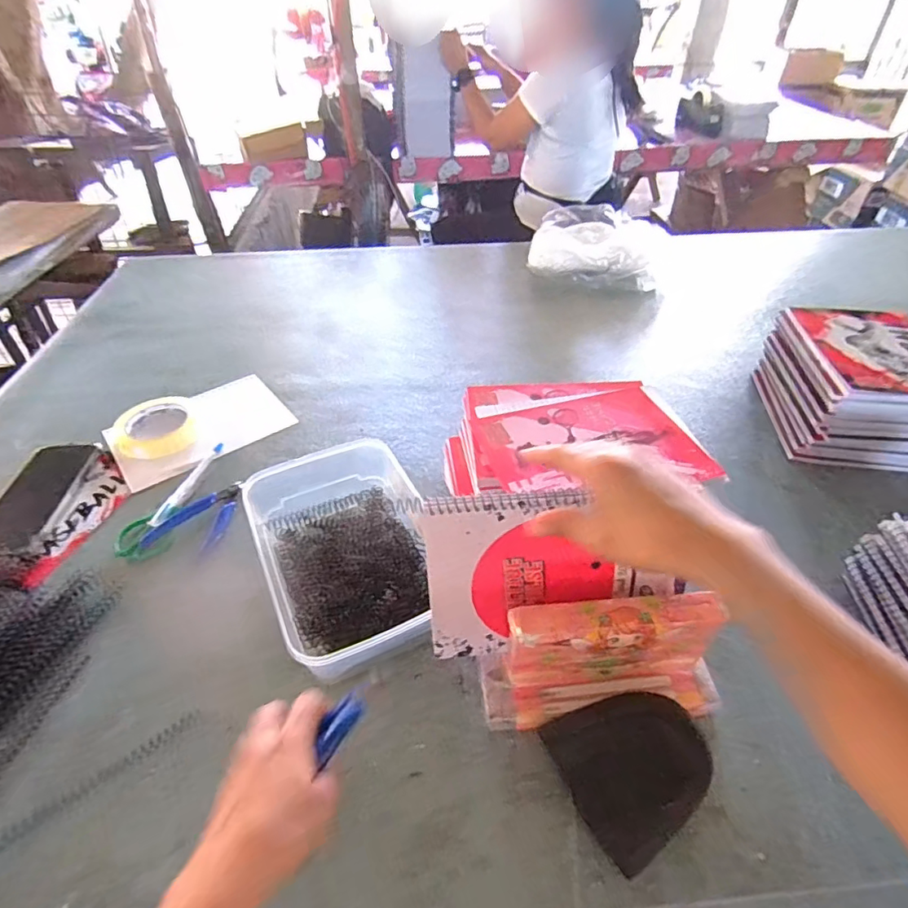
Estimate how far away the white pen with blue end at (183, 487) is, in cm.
63.7
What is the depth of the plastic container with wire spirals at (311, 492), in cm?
52.1
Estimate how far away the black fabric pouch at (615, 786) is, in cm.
39.0
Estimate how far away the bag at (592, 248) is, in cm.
112.4
